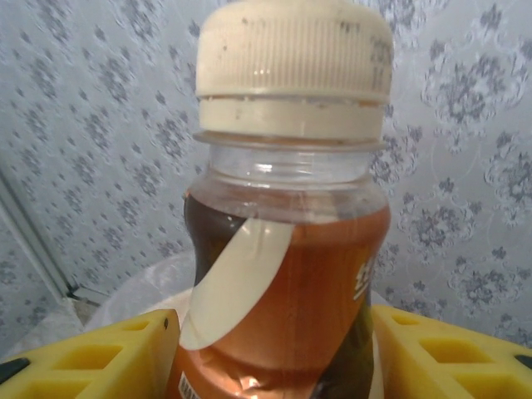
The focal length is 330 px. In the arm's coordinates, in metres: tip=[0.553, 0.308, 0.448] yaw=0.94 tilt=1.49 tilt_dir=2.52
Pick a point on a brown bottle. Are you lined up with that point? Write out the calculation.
Brown bottle: at (291, 274)
Spot straight below the gripper: (270, 322)
Gap right in the image ≈ 0.006 m
Gap up in the image ≈ -0.019 m (measured parallel to the ground, though from here the point appears above the landing spot)
Image right, in the arm's axes = (cos(yaw), sin(yaw)) = (cos(0.94), sin(0.94)) = (0.590, 0.808)
Image up, in the arm's axes = (-sin(yaw), cos(yaw)) = (-0.808, 0.590)
Move = gap right × image right + gap up × image up = 0.006 × (0.590, 0.808) + (-0.019) × (-0.808, 0.590) = (0.019, -0.006) m
Goal = tip + move = (0.553, 0.308) + (0.019, -0.006) = (0.572, 0.302) m
Distance to move = √(0.019² + (-0.006)²) = 0.01992 m
Lined up (within 0.02 m)? 0.01992 < 0.02, so yes
